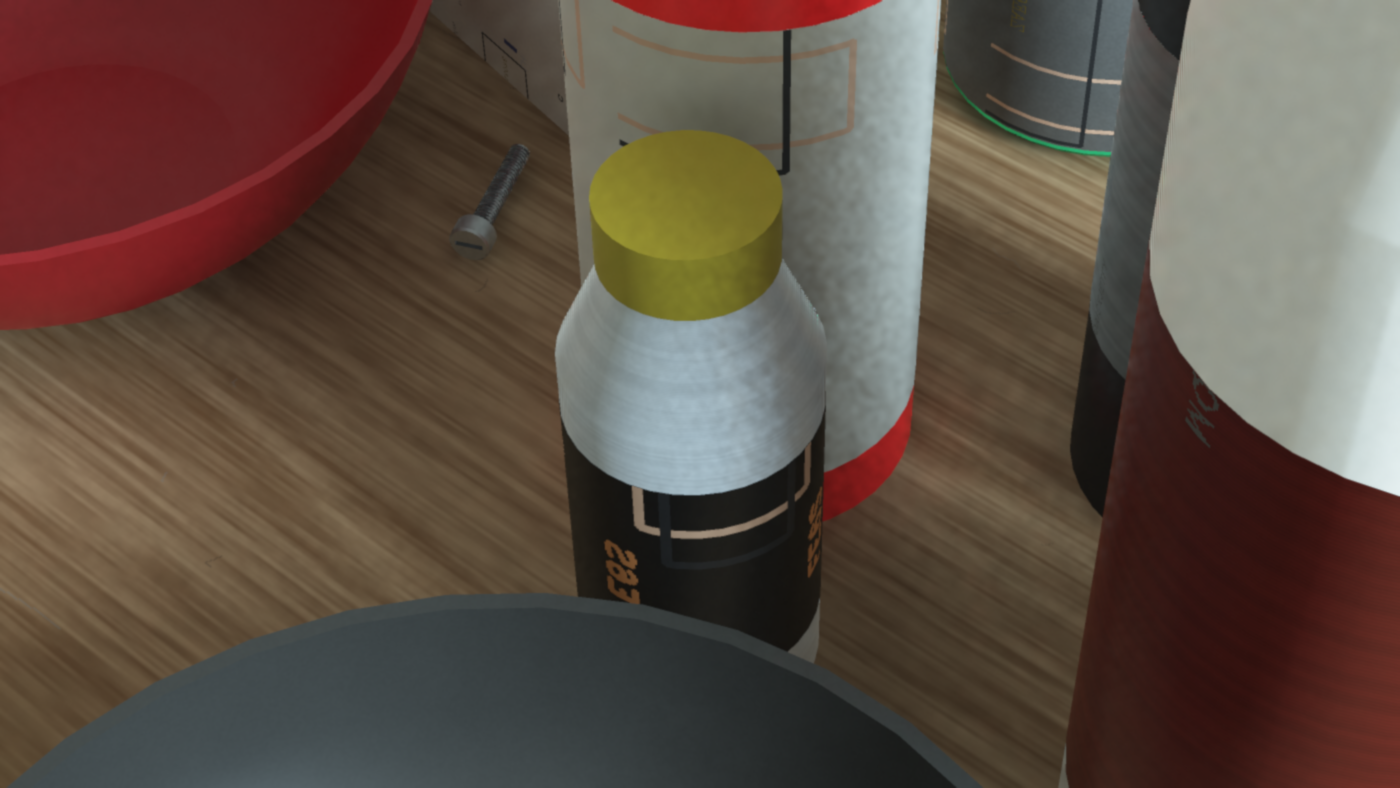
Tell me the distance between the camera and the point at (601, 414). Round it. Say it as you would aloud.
thirty-seven centimetres
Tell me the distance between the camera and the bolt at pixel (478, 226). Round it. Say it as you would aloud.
fifty centimetres
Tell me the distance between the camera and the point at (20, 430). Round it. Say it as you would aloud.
forty-eight centimetres
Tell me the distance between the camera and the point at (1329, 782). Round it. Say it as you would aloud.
thirty centimetres
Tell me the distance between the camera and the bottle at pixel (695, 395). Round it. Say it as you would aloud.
thirty-six centimetres
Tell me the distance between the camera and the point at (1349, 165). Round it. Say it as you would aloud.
twenty-four centimetres
